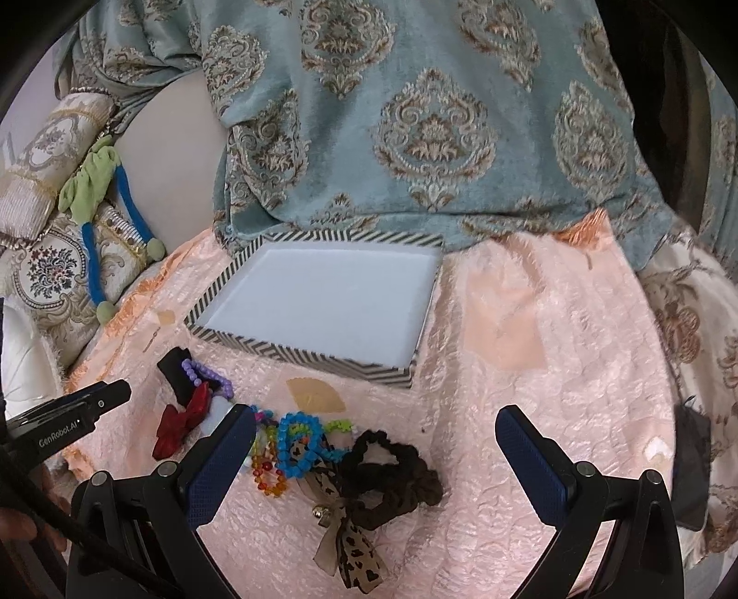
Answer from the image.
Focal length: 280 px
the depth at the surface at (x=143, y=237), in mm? About 656mm from the camera.
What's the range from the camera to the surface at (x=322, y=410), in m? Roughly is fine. That's 0.27m.
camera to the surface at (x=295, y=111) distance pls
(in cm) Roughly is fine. 42cm, roughly.
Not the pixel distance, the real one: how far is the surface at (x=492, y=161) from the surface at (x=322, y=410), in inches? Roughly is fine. Estimated: 18in.
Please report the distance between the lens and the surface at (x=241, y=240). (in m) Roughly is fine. Maybe 0.52m.
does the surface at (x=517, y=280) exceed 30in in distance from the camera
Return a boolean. False
